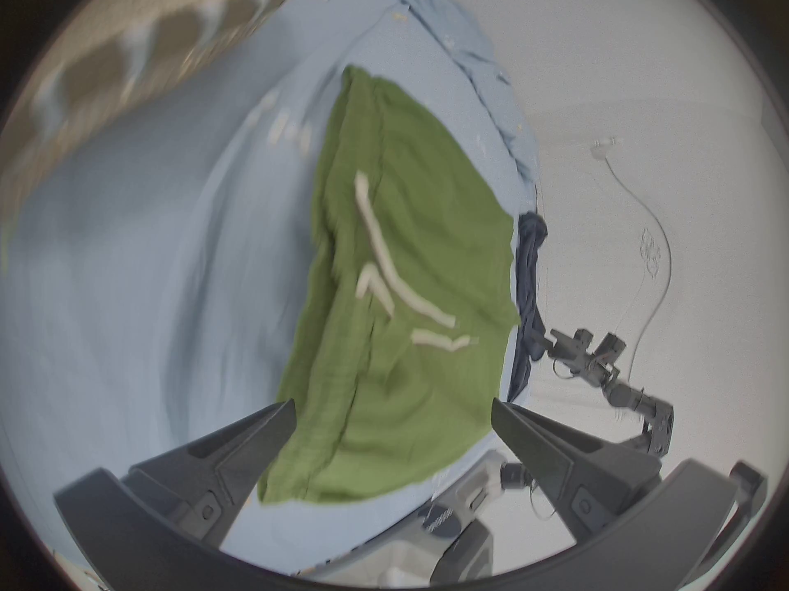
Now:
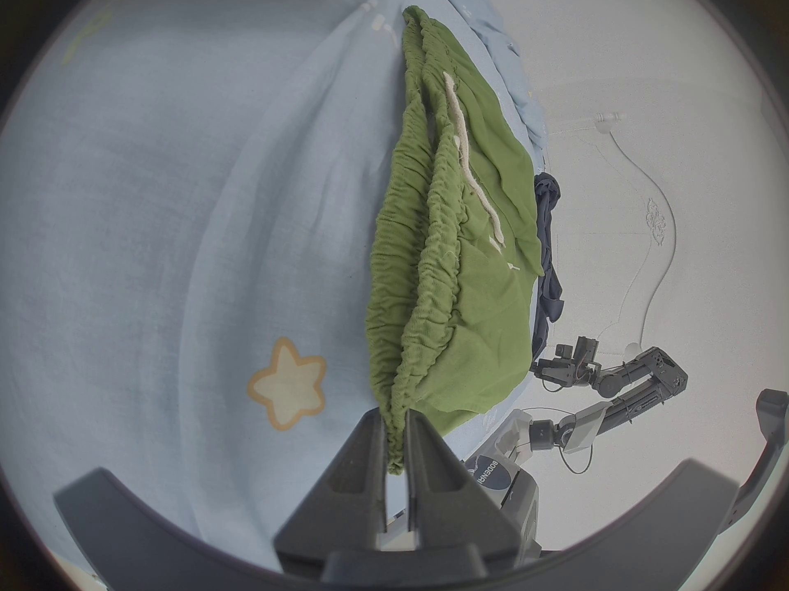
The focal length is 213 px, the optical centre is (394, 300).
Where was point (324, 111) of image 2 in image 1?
[211, 293]
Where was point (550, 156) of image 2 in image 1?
[544, 185]
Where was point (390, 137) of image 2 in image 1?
[289, 284]
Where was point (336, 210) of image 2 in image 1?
[236, 381]
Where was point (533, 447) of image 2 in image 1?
[504, 486]
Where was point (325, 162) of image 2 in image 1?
[220, 345]
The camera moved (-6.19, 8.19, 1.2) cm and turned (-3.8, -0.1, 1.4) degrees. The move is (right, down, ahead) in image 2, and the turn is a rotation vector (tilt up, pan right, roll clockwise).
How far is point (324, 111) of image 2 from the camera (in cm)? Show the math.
Same point in image 1: (211, 293)
Lens distortion: too large to triangulate
Depth by eye ≈ 7.7 cm
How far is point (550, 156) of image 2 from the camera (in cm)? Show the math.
Same point in image 1: (544, 185)
Lens distortion: too large to triangulate
Depth by eye ≈ 89.1 cm
